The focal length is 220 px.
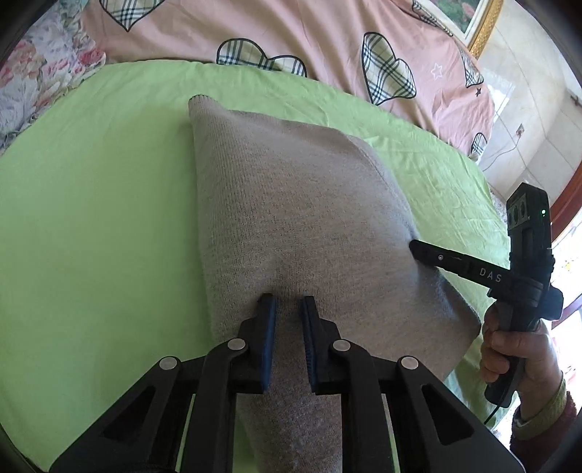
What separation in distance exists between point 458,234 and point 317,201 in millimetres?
325

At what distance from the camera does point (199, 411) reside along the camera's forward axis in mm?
44

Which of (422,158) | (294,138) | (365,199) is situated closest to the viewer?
(365,199)

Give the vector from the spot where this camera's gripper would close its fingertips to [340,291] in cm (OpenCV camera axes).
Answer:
(3.3, -0.6, 0.1)

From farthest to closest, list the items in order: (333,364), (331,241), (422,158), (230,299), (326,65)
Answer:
1. (422,158)
2. (326,65)
3. (331,241)
4. (230,299)
5. (333,364)

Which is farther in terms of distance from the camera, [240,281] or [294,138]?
[294,138]

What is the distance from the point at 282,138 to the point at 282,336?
0.565 ft

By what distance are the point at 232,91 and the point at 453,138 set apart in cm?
73.0

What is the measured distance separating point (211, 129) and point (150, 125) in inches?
3.98

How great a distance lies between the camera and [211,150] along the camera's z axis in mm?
157

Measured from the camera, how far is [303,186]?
0.16 meters

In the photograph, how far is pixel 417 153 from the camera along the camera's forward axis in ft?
1.42

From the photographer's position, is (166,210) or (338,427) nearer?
(338,427)

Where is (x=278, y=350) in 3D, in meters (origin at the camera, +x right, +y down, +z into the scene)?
(-0.004, 0.053, 0.101)

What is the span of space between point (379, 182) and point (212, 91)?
276mm

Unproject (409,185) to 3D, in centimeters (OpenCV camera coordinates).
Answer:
(22.5, -10.6, 35.8)

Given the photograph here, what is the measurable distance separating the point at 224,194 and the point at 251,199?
0.02 meters

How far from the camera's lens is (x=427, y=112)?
1.530ft

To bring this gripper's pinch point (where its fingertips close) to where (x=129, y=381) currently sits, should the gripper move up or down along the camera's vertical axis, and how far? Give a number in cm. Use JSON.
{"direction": "down", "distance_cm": 3.8}

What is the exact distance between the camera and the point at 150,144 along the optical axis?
0.18m

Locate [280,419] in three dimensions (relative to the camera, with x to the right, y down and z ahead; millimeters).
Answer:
(-3, 86, 85)

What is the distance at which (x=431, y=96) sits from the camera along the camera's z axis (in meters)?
0.45

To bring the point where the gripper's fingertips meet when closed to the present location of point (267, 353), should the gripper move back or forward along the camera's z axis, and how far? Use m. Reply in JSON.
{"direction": "back", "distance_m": 0.056}

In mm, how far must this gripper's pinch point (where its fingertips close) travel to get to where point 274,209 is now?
56

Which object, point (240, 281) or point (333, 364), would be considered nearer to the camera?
point (333, 364)

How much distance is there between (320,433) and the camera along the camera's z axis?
0.08 metres

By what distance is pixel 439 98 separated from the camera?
0.45 meters
